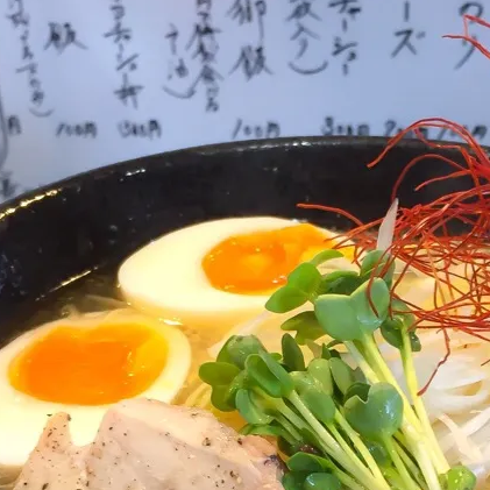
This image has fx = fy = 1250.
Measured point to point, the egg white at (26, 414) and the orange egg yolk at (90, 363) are 2 cm apart.
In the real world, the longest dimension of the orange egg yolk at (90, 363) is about 4 cm.
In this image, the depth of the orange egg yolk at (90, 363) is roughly 30 cm.
